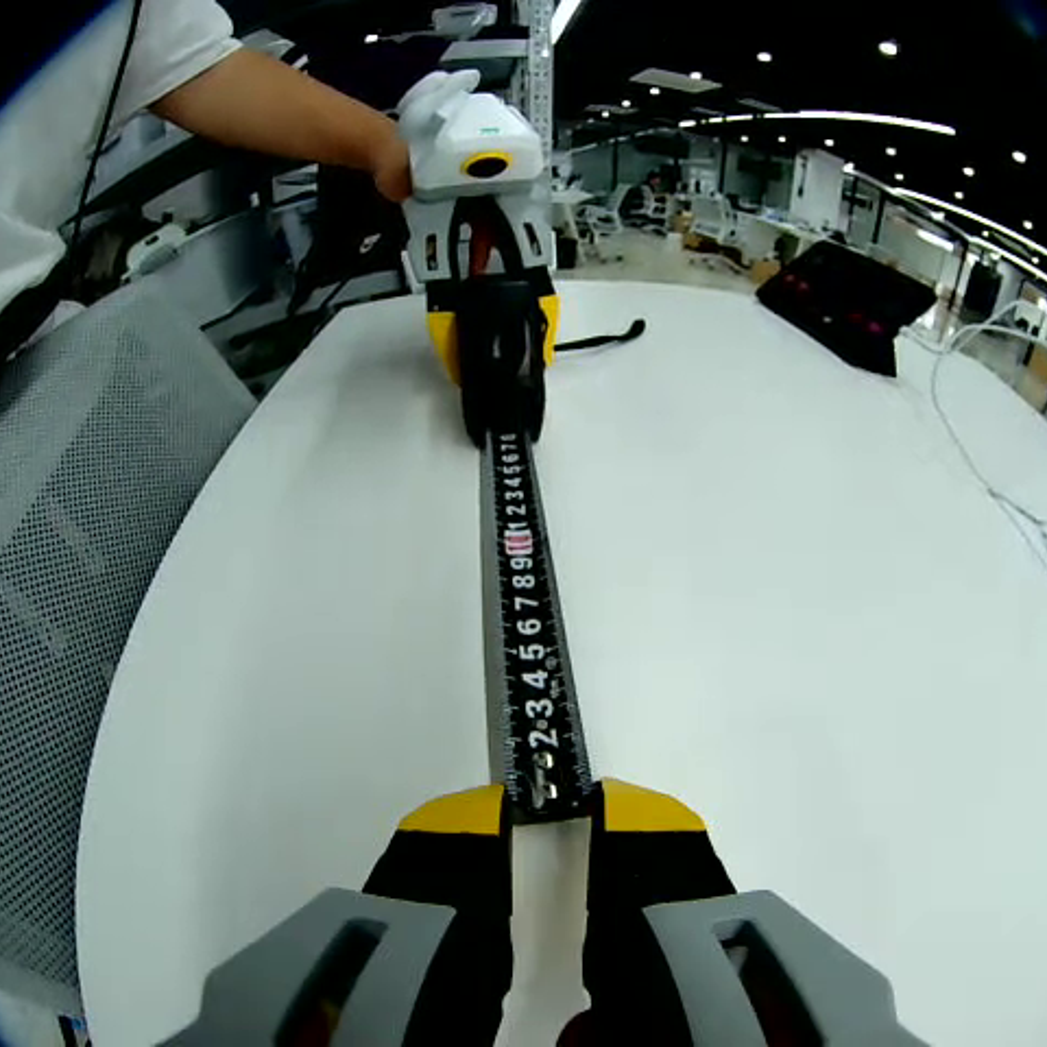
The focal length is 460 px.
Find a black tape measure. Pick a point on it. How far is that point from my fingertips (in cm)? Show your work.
Where the fingertips would meet: at (569, 764), depth: about 12.5 cm
Black tape measure: at (550, 786), depth: about 11.5 cm
Forward = object depth - fingertip depth = 11.5 - 12.5 = -1.0 cm
Right of the fingertips: about -0.5 cm
Down from the fingertips: about 0.2 cm
Total distance = sqrt(forward^2 + right^2 + down^2) = sqrt((-1.0)^2 + (-0.5)^2 + 0.2^2) = 1.1 cm
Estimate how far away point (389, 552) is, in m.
0.19
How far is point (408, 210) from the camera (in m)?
0.23
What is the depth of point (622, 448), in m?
0.25
